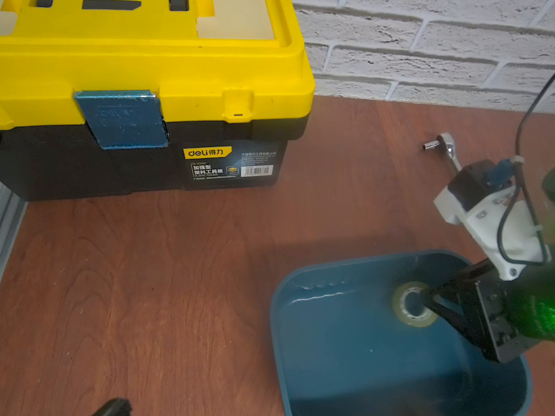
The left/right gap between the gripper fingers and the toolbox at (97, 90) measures 14.4 centimeters to the left.
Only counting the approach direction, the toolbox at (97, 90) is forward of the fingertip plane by 20.7 centimeters.
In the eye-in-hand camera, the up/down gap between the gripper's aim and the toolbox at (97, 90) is 9.0 centimeters up.
